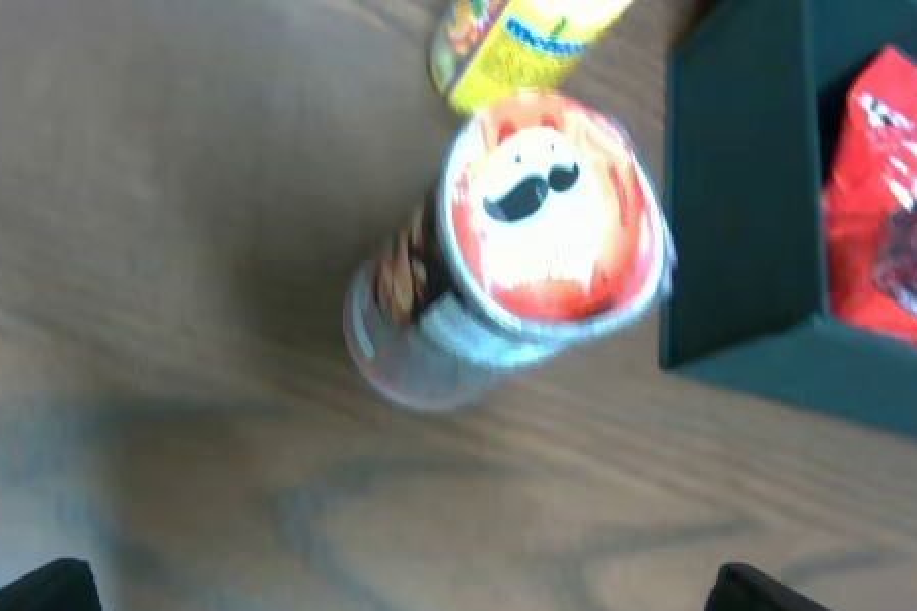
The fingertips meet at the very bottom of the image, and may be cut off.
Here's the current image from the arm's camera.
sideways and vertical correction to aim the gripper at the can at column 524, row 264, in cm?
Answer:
Right by 3.5 centimeters; up by 1.9 centimeters
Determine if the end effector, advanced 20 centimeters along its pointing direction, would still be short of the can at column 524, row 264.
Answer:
No
